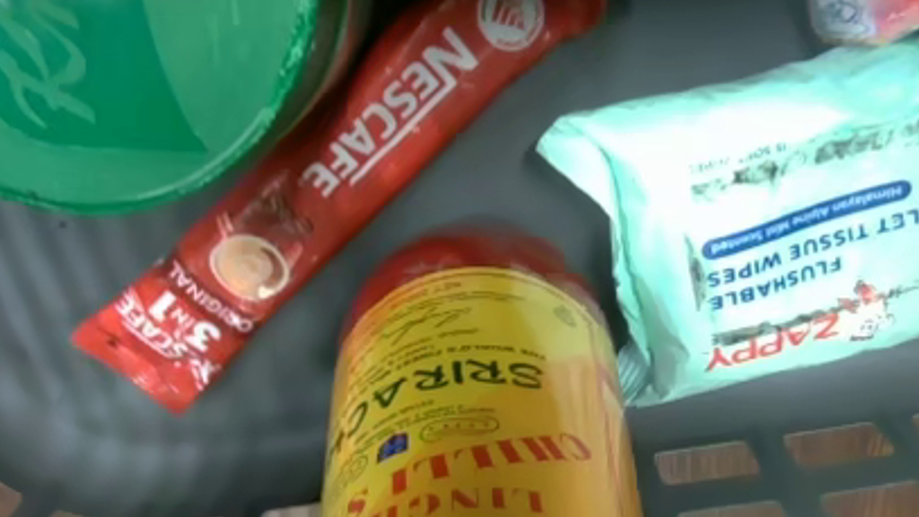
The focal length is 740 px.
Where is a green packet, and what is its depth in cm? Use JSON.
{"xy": [856, 197], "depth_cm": 15.9}
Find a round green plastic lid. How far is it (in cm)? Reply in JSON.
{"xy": [73, 73], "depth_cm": 8.9}
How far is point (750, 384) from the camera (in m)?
0.20
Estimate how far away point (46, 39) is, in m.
0.09
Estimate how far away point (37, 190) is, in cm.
9.5
